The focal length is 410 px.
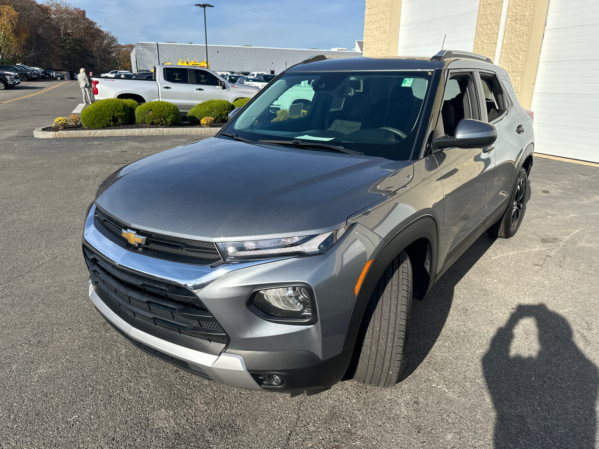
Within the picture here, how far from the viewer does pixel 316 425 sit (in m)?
2.16

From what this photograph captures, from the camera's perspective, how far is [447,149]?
270cm

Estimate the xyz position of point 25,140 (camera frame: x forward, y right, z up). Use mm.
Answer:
(10625, -7028, 2157)

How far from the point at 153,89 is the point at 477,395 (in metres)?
14.2

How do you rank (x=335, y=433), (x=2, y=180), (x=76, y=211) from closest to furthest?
(x=335, y=433) → (x=76, y=211) → (x=2, y=180)

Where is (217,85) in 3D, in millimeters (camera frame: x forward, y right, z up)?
(14617, -2901, 4897)

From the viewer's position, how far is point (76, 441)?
2.03 metres

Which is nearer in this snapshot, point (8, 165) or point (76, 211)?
point (76, 211)

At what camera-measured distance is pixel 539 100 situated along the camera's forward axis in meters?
10.6

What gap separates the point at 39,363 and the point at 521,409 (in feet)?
9.37

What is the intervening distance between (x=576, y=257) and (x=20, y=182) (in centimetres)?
793

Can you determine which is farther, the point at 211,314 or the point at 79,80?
the point at 79,80

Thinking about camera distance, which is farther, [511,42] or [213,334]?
[511,42]

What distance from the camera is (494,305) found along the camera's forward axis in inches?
132

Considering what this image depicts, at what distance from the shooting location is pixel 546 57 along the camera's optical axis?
33.8 feet

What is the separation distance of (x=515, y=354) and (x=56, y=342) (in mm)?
3057

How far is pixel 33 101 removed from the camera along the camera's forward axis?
75.8 ft

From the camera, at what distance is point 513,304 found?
3.38 metres

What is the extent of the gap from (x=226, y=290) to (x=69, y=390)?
1348mm

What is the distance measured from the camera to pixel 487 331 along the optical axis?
300cm

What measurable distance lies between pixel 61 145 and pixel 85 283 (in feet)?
26.2

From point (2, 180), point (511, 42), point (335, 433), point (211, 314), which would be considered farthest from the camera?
point (511, 42)

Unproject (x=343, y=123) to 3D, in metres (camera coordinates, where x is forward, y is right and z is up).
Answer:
(2.93, 0.31, 0.71)
